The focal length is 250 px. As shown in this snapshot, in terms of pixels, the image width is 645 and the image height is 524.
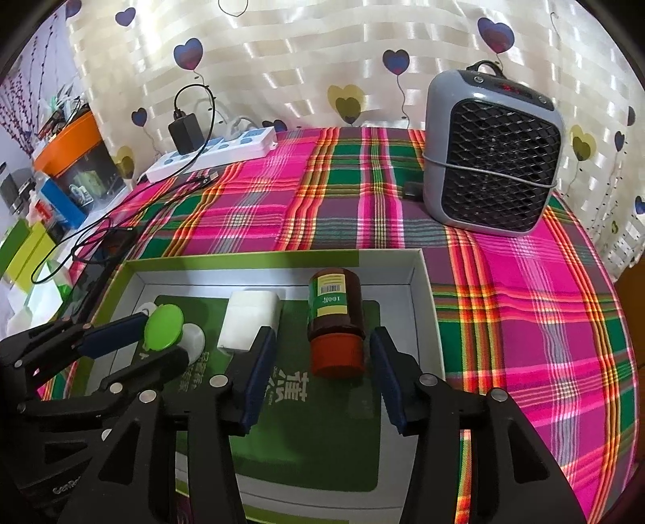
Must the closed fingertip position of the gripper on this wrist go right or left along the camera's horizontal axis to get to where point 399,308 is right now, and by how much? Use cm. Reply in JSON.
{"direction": "right", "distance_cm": 4.9}

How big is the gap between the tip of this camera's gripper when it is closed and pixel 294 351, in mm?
25

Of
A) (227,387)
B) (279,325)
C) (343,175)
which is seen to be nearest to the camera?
(227,387)

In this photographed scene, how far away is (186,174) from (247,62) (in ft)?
0.711

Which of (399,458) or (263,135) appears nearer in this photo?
(399,458)

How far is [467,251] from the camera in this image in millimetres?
171

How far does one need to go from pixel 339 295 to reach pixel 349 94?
358 mm

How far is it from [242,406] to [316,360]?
0.169 ft

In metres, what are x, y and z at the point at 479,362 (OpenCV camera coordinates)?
(0.096, 0.056, 0.120)

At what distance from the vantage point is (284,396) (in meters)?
0.126

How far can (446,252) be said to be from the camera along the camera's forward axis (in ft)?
0.574

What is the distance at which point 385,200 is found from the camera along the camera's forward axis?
0.217m

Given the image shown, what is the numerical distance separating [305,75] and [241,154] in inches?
6.68

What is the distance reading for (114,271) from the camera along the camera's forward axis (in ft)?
0.730

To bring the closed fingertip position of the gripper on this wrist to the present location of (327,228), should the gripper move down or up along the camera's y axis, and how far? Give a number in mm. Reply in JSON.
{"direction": "up", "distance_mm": 72}

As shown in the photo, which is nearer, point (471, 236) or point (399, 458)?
point (399, 458)

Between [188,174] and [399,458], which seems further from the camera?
[188,174]

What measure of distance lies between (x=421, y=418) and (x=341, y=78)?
1.388 feet

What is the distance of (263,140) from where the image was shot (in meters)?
0.320

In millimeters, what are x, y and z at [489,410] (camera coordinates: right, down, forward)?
(53, 44, 55)

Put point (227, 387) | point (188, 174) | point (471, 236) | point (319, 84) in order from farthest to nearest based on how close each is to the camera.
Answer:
point (188, 174), point (319, 84), point (471, 236), point (227, 387)

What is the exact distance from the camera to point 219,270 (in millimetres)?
168

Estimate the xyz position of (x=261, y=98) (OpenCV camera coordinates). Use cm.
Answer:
(-10.3, -29.7, 34.4)

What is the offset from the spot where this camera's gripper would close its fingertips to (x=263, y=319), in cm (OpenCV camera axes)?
(-3.4, -0.8, 0.8)

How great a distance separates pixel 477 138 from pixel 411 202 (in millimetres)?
97

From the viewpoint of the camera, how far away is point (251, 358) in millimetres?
90

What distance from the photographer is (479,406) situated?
62mm
